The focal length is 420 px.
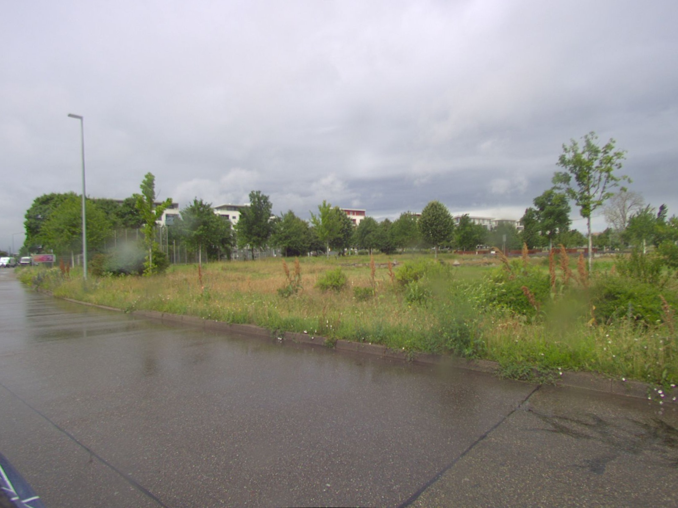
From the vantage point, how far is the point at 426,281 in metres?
10.8

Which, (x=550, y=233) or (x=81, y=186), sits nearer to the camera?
(x=81, y=186)

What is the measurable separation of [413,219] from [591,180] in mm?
51316

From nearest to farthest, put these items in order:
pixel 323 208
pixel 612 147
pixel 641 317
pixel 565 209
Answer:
pixel 641 317 < pixel 612 147 < pixel 565 209 < pixel 323 208

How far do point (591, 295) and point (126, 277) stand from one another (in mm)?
21811

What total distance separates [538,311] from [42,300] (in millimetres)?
24443

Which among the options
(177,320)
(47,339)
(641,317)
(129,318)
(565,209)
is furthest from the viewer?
(565,209)

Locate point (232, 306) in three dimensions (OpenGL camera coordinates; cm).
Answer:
(-269, -127, -1055)

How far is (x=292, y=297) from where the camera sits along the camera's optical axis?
11661mm

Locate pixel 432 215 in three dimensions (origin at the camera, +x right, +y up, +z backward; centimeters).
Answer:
(1202, 479, -5462)

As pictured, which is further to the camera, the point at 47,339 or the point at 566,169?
the point at 566,169

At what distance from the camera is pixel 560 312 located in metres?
6.48

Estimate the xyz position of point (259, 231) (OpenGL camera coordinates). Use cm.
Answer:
(-1011, 273, -5307)

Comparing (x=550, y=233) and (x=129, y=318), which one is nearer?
(x=129, y=318)

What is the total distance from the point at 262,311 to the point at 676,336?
7.05m

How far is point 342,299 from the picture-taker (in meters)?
10.1

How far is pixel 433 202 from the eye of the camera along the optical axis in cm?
5550

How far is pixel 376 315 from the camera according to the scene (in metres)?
7.66

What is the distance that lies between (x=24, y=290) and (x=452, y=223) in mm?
44828

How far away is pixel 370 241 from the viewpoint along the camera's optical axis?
3040 inches

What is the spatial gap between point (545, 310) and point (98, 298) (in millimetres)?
14489

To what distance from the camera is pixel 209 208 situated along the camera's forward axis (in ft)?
99.1

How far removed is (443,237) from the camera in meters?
54.5
